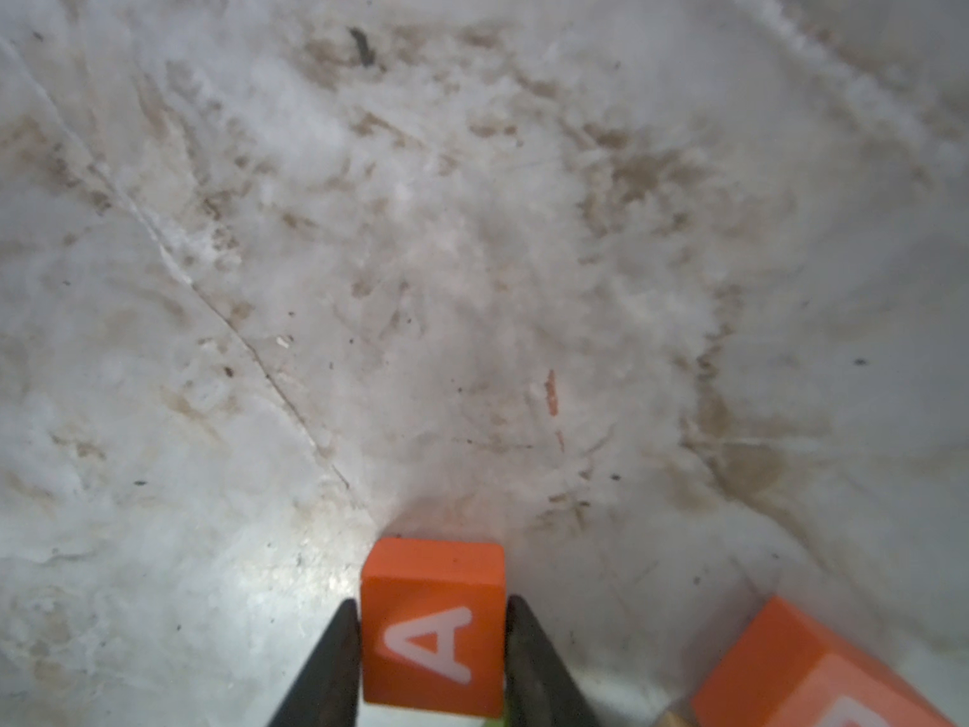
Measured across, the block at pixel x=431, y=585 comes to three centimetres.
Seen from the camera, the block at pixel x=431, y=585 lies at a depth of nine centimetres.
